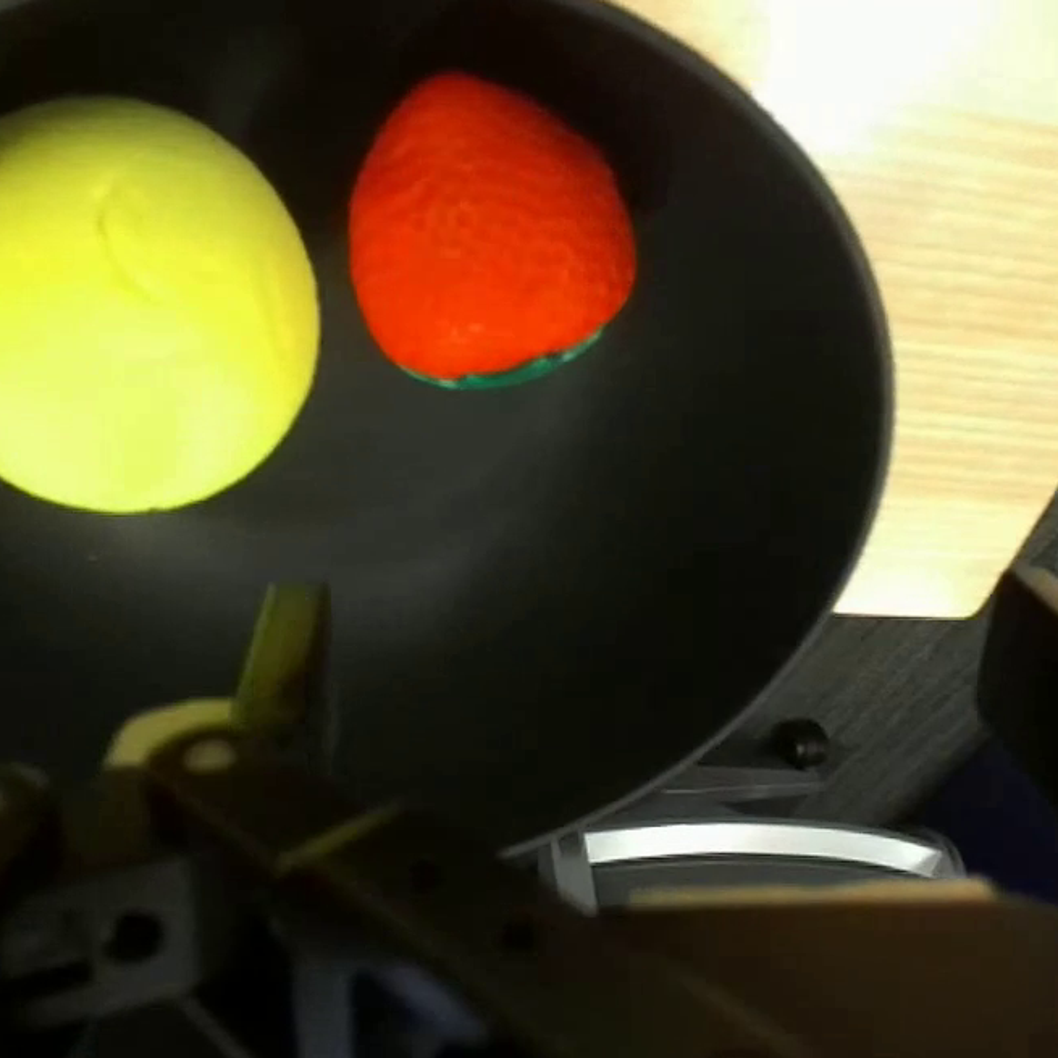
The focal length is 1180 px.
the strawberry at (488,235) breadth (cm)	4
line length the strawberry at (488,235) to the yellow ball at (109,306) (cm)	5
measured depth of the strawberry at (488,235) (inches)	7
